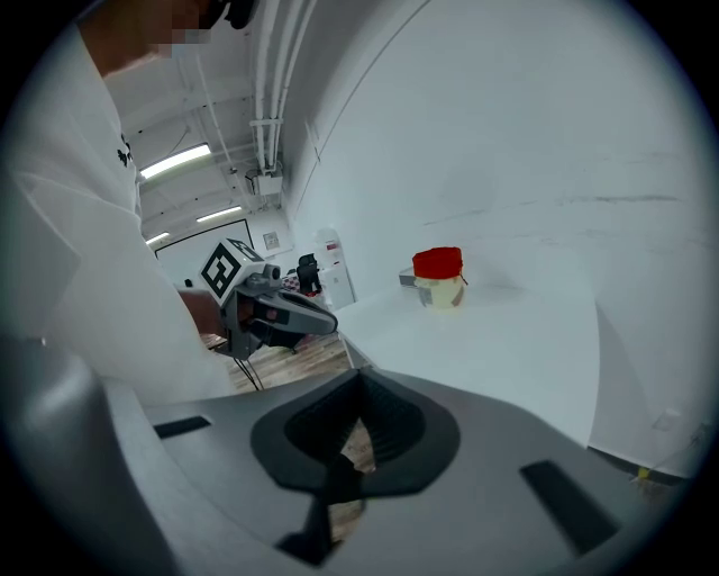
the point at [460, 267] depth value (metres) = 0.53
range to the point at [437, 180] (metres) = 0.67
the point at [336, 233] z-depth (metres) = 1.93
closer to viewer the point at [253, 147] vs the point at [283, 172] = point at [253, 147]
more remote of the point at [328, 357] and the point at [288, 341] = point at [328, 357]
